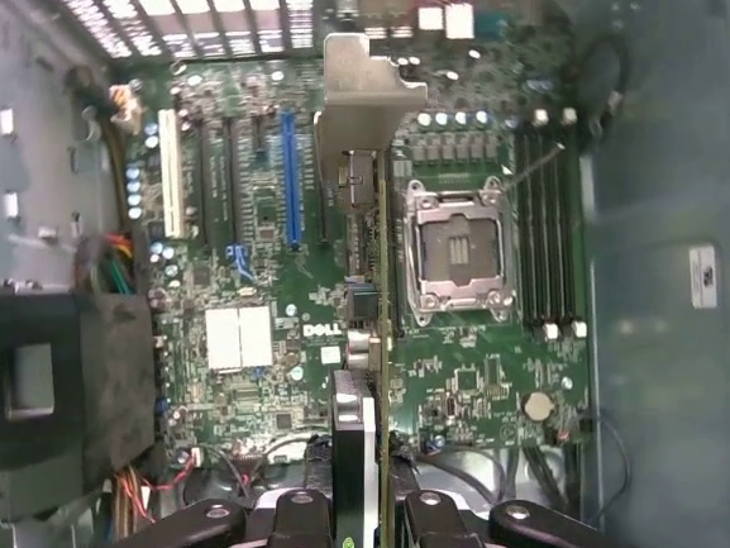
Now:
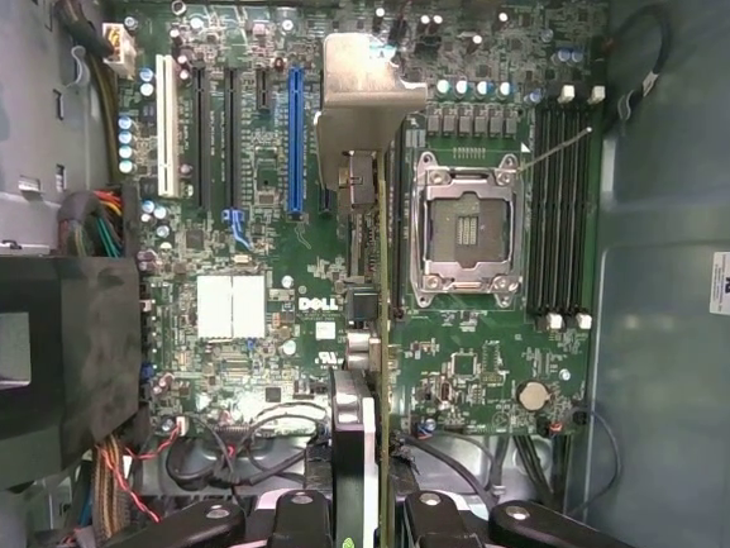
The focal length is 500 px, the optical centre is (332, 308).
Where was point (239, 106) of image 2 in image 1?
[237, 151]
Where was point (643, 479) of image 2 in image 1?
[653, 478]
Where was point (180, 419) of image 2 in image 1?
[195, 450]
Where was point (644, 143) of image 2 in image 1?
[616, 156]
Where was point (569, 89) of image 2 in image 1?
[542, 113]
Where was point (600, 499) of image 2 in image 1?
[614, 505]
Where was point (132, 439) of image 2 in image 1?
[149, 471]
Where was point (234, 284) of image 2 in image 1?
[241, 315]
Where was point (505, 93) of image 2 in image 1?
[483, 121]
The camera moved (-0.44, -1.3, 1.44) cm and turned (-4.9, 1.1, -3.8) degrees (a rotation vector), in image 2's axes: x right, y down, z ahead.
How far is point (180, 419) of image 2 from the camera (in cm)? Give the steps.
Same point in image 1: (195, 450)
Lens distortion: small
Without the rotation = (195, 450) rotated by (4.9, -1.1, 3.8) degrees = (180, 396)
Disparity in y = 396 - 419 = -23 px
Pixels from centre = 396 - 308 = 88 px
Depth = (focal length * move down - pixels from centre * move ahead) / disparity = (500 * (-1.3) - 88 * 1.44) / (-23) = (-650 - 126.72) / (-23) = -776.72 / (-23) = 33.8 cm
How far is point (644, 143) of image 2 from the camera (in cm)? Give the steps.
Same point in image 1: (616, 156)
Lens distortion: small
Without the rotation = (616, 156) rotated by (4.9, -1.1, 3.8) degrees = (622, 129)
Disparity in x = 622 - 644 = -22 px
Pixels from centre = 622 - 332 = 290 px
Depth = (focal length * move right - pixels from centre * move ahead) / disparity = (500 * (-0.44) - 290 * 1.44) / (-22) = (-220 - 417.6) / (-22) = -637.6 / (-22) = 29.0 cm
